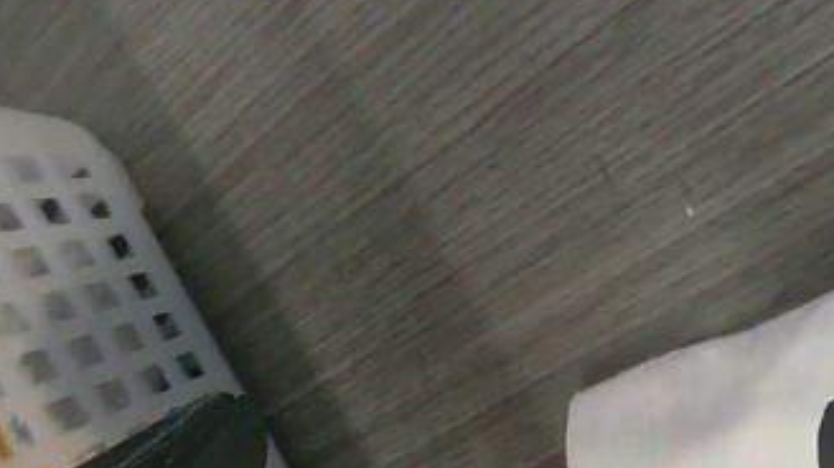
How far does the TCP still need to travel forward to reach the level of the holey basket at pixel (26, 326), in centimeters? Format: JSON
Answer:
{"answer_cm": 3.5}
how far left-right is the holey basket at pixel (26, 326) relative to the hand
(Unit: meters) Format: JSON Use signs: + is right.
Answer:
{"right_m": -0.098}
